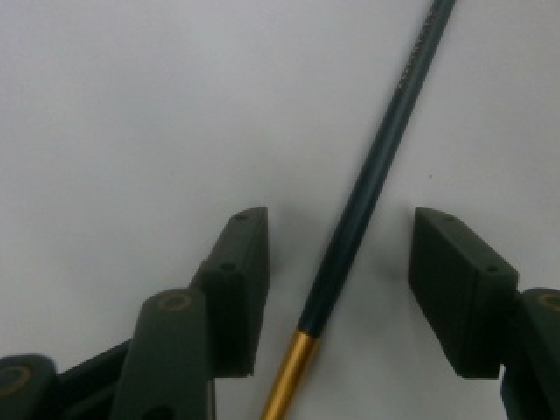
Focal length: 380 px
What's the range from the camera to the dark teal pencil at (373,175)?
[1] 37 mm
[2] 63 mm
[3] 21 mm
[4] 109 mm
4
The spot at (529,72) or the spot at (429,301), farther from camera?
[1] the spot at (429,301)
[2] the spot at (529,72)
2
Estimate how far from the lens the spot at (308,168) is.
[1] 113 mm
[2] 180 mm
1
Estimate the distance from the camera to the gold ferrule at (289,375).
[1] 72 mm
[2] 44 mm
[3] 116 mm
3
